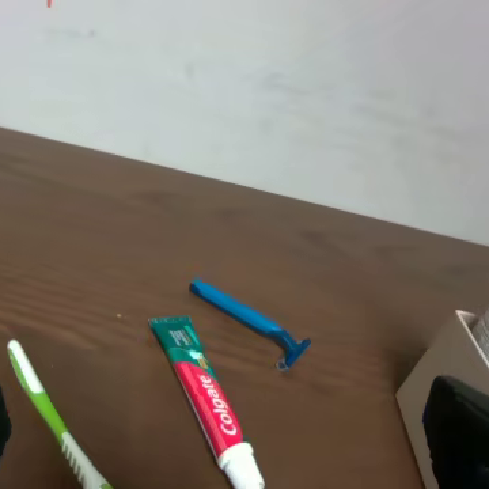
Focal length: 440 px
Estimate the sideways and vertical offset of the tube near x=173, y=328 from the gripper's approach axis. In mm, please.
Move 25 mm to the left and 131 mm down.
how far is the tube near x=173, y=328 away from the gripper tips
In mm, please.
242 mm from the fingertips.
